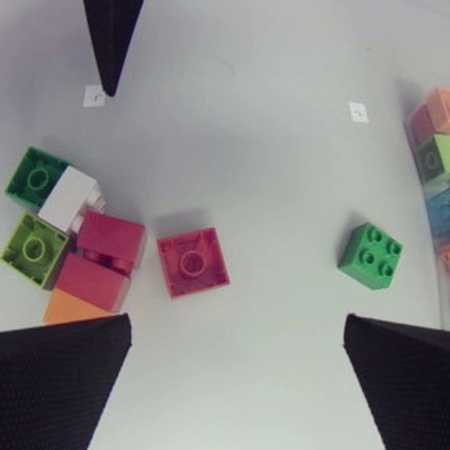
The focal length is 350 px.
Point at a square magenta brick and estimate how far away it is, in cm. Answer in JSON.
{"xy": [196, 273], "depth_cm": 17.9}
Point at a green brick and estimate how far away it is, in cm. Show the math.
Pixel: (370, 258)
Edge pixels: (359, 281), (384, 232)
Span in pixels = sqrt((384 - 359)^2 + (281 - 232)^2) = 55 px
True span: about 3.4 cm
Distance = focal length * true span / span in pixels = 350 * 3.4 / 55 = 21.6 cm
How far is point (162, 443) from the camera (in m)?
0.173
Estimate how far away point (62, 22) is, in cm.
22.1
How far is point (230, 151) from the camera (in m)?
0.224
